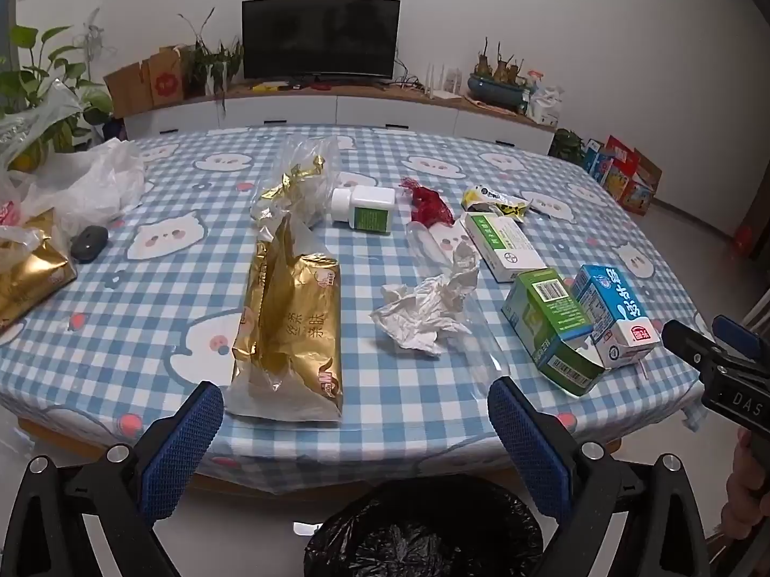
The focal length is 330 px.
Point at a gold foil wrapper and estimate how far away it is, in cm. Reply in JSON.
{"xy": [290, 323], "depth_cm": 25.4}
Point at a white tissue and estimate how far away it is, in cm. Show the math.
Position in the image: (411, 316)
Edges: (386, 334), (476, 284)
Apparent size = √((476 − 386)² + (334 − 284)²) = 103 px
True size ≈ 7.8 cm
Depth = focal length × true size ÷ apparent size = 330 × 7.8 ÷ 103 = 25.0 cm
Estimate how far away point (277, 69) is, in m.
1.280
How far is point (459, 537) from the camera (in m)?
0.422
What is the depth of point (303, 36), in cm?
116.1
